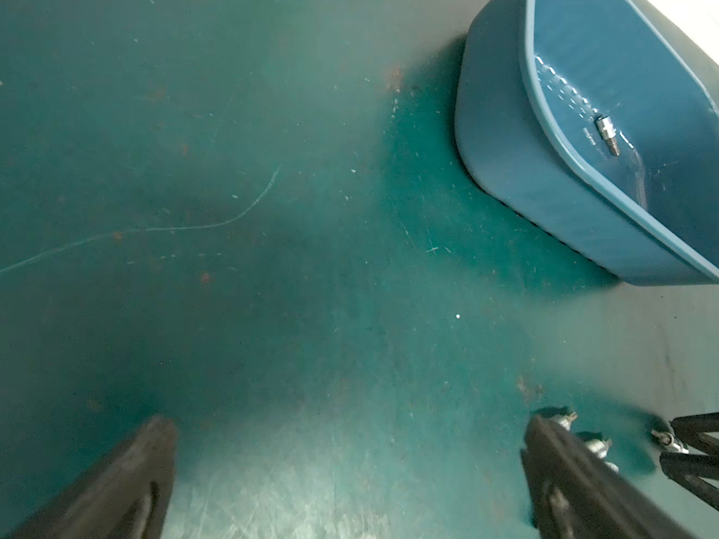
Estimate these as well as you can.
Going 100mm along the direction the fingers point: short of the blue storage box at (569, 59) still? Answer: yes
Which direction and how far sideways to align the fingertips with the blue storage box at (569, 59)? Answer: The horizontal offset in the image from the tool tip to the blue storage box at (569, 59) is 168mm to the right.
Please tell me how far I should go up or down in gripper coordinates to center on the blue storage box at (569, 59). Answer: The up/down move of the end effector in its own frame that lines it up with the blue storage box at (569, 59) is 74mm up.
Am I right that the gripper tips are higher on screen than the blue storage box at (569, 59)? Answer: No.
